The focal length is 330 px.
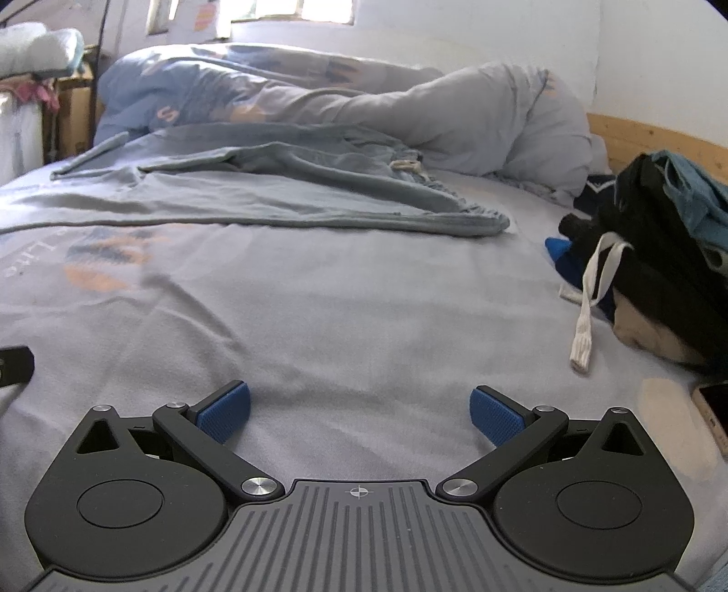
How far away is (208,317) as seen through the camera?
0.17 meters

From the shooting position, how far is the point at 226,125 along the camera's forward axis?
0.62 meters

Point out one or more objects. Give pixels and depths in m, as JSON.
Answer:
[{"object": "white drawstring", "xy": [582, 334], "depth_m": 0.197}, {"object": "bed sheet", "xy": [341, 310], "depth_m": 0.192}]

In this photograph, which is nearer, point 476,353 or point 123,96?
point 476,353

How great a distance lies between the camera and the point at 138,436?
2.86 inches

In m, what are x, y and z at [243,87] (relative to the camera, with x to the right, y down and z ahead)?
(-0.255, -0.484, 0.618)

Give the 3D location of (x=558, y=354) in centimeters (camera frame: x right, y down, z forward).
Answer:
(12.4, 3.0, 18.7)

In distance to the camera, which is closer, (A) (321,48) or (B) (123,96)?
(B) (123,96)

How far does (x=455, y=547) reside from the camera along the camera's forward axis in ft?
0.14

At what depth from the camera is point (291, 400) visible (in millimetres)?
137

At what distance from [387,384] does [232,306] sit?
0.09 m

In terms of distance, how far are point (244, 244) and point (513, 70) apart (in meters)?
0.89

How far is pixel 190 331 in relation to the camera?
0.16m

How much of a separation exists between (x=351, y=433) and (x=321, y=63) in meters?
0.93

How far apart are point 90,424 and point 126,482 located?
0.103 feet

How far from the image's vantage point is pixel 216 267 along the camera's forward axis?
210 mm

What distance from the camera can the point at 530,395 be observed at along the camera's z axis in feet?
0.51

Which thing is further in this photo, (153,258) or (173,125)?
(173,125)
